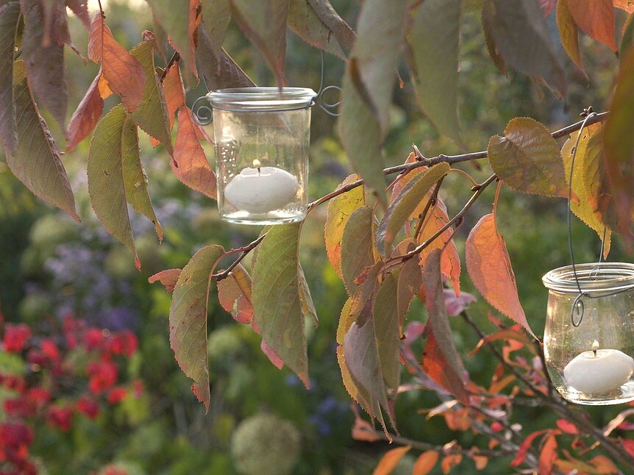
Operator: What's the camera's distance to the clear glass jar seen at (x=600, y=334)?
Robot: 88.4 centimeters
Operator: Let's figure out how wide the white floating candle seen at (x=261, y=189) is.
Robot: 4.6 centimeters
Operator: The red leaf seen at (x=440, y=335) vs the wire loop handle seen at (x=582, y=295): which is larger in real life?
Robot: the wire loop handle
